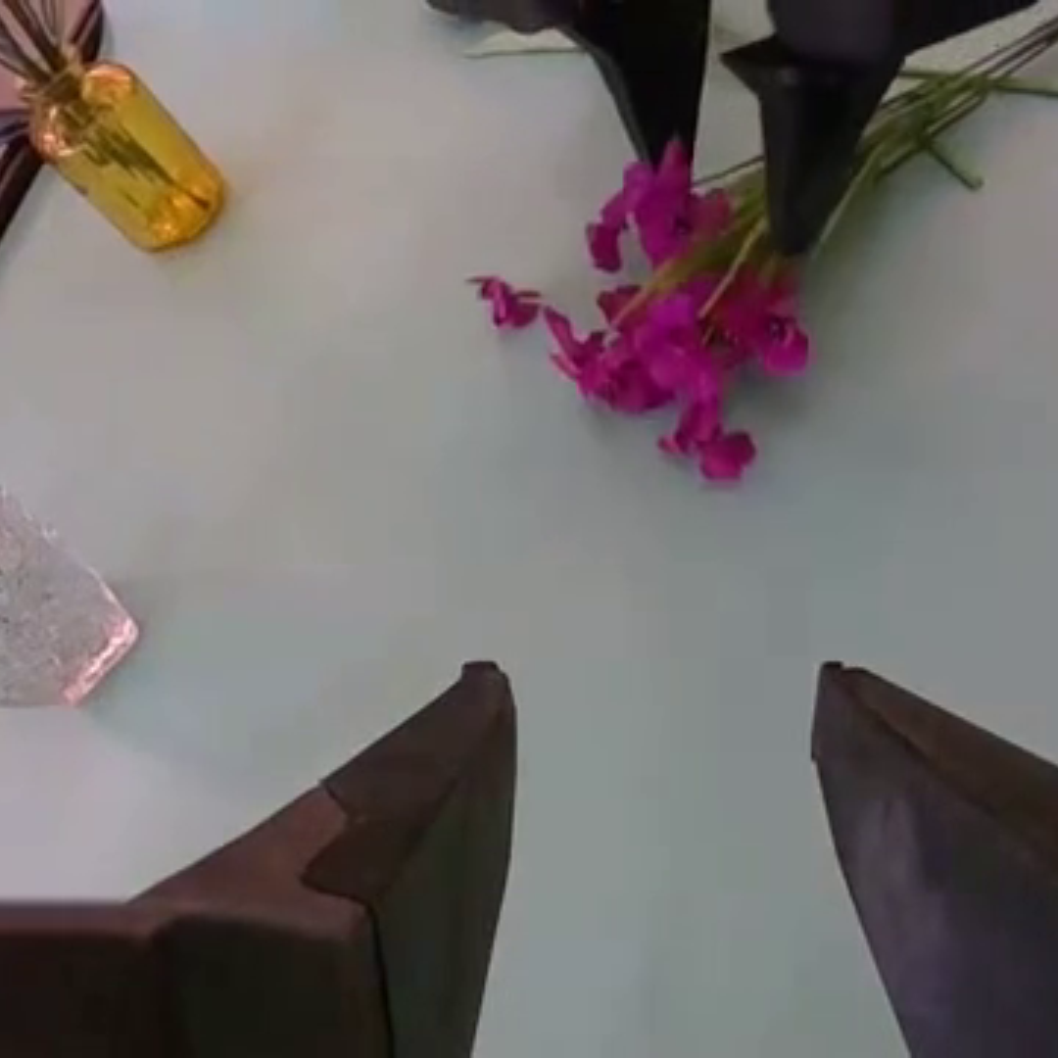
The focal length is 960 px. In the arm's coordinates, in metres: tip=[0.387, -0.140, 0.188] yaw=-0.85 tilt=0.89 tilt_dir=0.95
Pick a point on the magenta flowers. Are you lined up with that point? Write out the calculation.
Magenta flowers: at (665, 330)
Where the gripper would land if it went straight down: (808, 916)
Error right in the picture ≈ -0.022 m
Error up in the picture ≈ 0.182 m
Picture right, in the arm's axes = (cos(yaw), sin(yaw)) = (cos(-0.85), sin(-0.85)) = (0.660, -0.751)
Picture up, in the arm's axes = (-sin(yaw), cos(yaw)) = (0.751, 0.660)
Move = error right * picture right + error up * picture up = -0.022 * (0.660, -0.751) + 0.182 * (0.751, 0.660) = (0.122, 0.137) m
Target = tip + move = (0.387, -0.140) + (0.122, 0.137) = (0.509, -0.003) m
Distance to move = sqrt(0.122^2 + 0.137^2) = 0.183 m
Lined up (within 0.02 m)? 0.183 >= 0.02, so no
